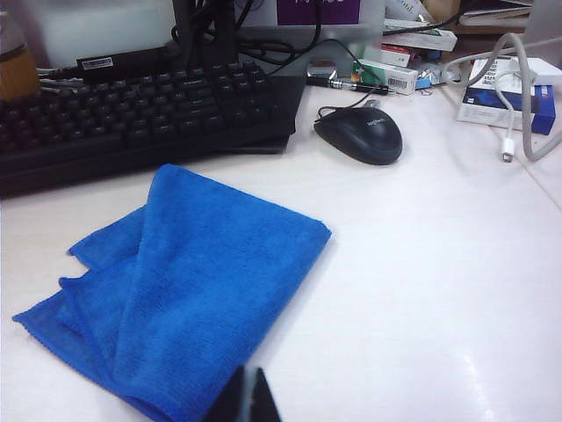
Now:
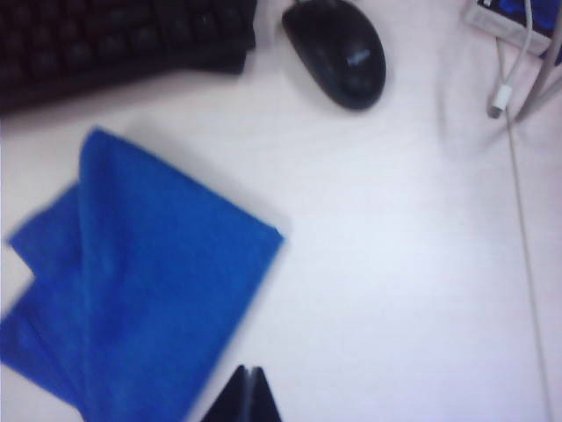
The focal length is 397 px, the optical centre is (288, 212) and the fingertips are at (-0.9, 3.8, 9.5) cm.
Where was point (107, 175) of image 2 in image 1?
[173, 188]
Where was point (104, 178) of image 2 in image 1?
[170, 189]
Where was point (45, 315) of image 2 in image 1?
[91, 294]
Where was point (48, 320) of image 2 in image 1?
[93, 298]
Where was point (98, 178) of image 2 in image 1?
[165, 191]
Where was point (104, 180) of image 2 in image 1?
[170, 190]
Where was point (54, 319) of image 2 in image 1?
[99, 297]
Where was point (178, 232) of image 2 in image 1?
[233, 226]
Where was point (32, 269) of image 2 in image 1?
[88, 266]
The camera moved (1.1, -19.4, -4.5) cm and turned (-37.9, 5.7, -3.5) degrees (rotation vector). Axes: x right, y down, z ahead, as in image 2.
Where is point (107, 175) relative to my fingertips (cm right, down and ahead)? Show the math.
Same point in image 1: (173, 188)
Lens distortion: small
Corrected for the turn = (173, 188) rotated by (37.9, -5.7, 3.5) degrees = (91, -160)
Disparity in y = -160 - 175 = -335 px
Pixels from centre = -160 - 212 = -372 px
Depth = (focal length * move down - pixels from centre * move ahead) / disparity = (397 * (-19.4) - (-372) * (-4.5)) / (-335) = (-7701.8 - 1674) / (-335) = -9375.8 / (-335) = 28.0 cm
Right of the camera = (x - centre x) * depth / focal length = (107 - 288) * 28.0 / 397 = -12.8 cm
Down from the camera = (y - centre y) * depth / focal length = (175 - 212) * 28.0 / 397 = -2.6 cm
From the fingertips = (right, down, depth) - fingertips = (-12.8, -2.6, 28.0) - (-0.9, 3.8, 9.5) = (-11.9, -6.4, 18.5) cm
Would closing now pinch that exact spot? no
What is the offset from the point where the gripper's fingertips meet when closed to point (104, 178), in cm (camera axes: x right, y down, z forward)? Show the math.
Same point in image 1: (170, 189)
Lens distortion: small
Corrected for the turn = (170, 189) rotated by (37.9, -5.7, 3.5) degrees = (87, -159)
Disparity in y = -159 - 178 = -337 px
Pixels from centre = -159 - 212 = -371 px
Depth = (focal length * move down - pixels from centre * move ahead) / disparity = (397 * (-19.4) - (-371) * (-4.5)) / (-337) = (-7701.8 - 1669.5) / (-337) = -9371.3 / (-337) = 27.8 cm
Right of the camera = (x - centre x) * depth / focal length = (104 - 288) * 27.8 / 397 = -12.9 cm
Down from the camera = (y - centre y) * depth / focal length = (178 - 212) * 27.8 / 397 = -2.4 cm
From the fingertips = (right, down, depth) - fingertips = (-12.9, -2.4, 27.8) - (-0.9, 3.8, 9.5) = (-12.0, -6.2, 18.3) cm
Would closing now pinch that exact spot? no
